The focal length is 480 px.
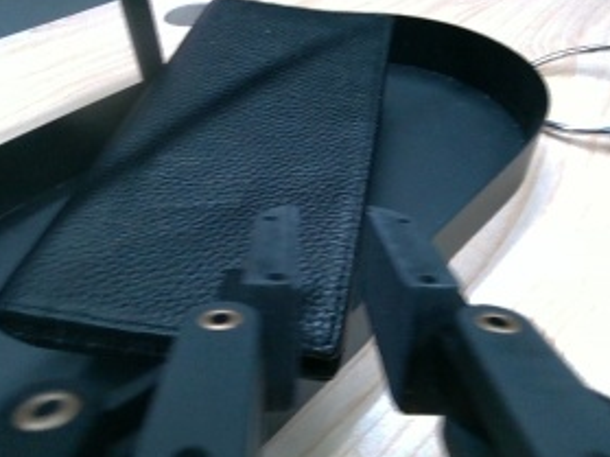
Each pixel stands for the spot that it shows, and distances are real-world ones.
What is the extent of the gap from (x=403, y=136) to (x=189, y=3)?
254mm

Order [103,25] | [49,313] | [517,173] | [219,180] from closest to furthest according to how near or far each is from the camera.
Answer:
[49,313] → [219,180] → [517,173] → [103,25]

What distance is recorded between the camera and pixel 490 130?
23.8 centimetres

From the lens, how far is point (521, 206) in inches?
7.89

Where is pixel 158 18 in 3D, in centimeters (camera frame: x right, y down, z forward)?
(-11.5, -16.5, 36.6)

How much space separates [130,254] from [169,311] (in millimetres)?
26

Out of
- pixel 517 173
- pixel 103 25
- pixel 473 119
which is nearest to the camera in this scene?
pixel 517 173

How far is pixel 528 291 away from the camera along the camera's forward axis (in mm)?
169

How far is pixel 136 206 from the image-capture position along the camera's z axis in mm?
145

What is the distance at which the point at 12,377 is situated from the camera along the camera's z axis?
146 millimetres

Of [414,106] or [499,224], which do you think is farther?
[414,106]

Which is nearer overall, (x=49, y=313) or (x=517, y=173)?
(x=49, y=313)

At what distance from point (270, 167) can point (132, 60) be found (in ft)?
0.669

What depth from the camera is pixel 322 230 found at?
0.455 feet

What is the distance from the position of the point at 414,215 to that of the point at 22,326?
0.143 metres

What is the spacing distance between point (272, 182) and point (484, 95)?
154mm

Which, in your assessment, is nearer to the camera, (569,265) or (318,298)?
(318,298)

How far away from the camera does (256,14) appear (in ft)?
0.768

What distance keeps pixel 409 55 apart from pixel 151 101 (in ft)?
0.528

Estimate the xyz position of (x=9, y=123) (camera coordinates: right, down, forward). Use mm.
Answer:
(-167, -59, 259)

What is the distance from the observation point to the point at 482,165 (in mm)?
218

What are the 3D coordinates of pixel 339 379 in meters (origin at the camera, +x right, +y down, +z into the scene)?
(0.011, 0.046, 0.147)

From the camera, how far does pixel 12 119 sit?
0.262 meters
